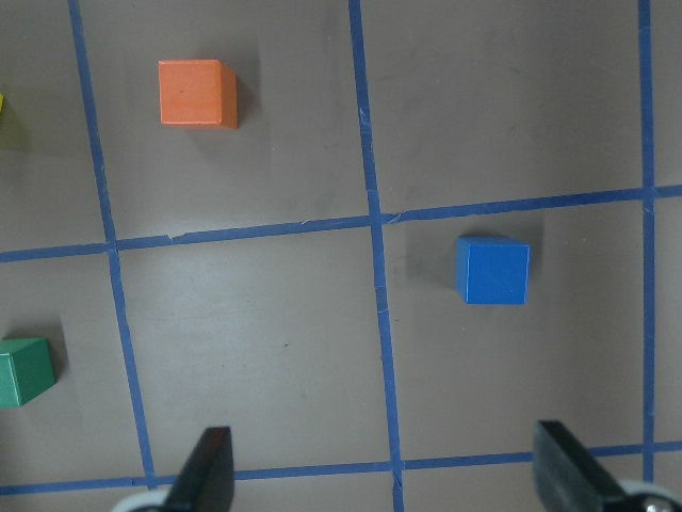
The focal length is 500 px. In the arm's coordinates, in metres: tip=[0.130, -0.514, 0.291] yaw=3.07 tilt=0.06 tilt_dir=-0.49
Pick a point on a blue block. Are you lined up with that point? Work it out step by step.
Blue block: pixel (493, 264)
Where the gripper would land: (374, 290)
Error right in the image ~ 0.094 m
Error up in the image ~ 0.028 m
Image right, in the arm's axes = (cos(yaw), sin(yaw)) = (cos(3.07), sin(3.07)) = (-0.997, 0.072)
Image up, in the arm's axes = (-sin(yaw), cos(yaw)) = (-0.072, -0.997)
Move = error right * image right + error up * image up = 0.094 * (-0.997, 0.072) + 0.028 * (-0.072, -0.997) = (-0.096, -0.021) m
Goal = tip + move = (0.130, -0.514) + (-0.096, -0.021) = (0.034, -0.535) m
Distance to move = sqrt((-0.096)**2 + (-0.021)**2) = 0.098 m
Lined up (within 0.02 m)? 0.098 >= 0.02, so no
